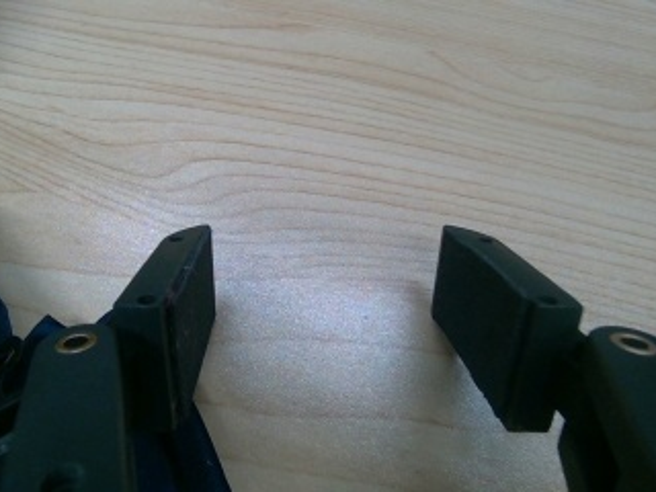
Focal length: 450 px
From the viewpoint of this shot, is pixel (544, 93) under 200 millimetres away? (yes/no)
=> Yes.
I'd like the distance from the camera to pixel (445, 191). Measure in mm.
=> Approx. 131 millimetres.
At what distance from the camera does pixel (634, 406) appear, in mm?
=> Approx. 57 millimetres.
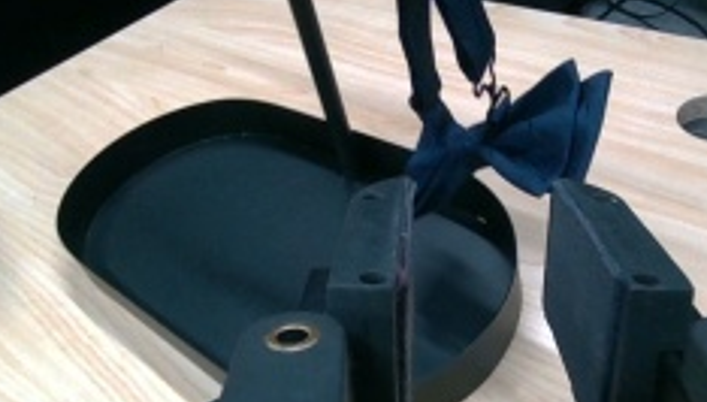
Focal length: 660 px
From the viewpoint of this shot, is pixel (672, 306) under 28 millimetres away? (yes/no)
=> No.
I'd like the distance from the camera to pixel (22, 388). Measure in mm.
=> Approx. 347 millimetres.
At what distance from the camera does pixel (113, 194) appear, in mm?
=> Approx. 453 millimetres.
